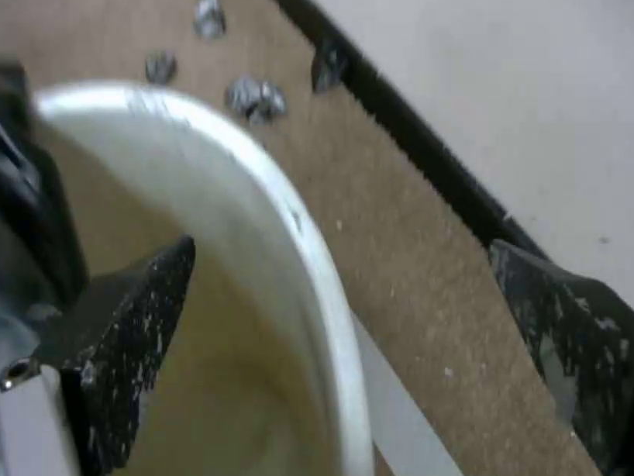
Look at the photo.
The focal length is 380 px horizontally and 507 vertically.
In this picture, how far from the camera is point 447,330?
16.3in
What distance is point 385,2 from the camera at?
16.2in
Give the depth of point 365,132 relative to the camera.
19.5in
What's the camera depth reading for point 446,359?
16.0in
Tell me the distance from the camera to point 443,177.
17.9in
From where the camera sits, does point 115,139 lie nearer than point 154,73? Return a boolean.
true
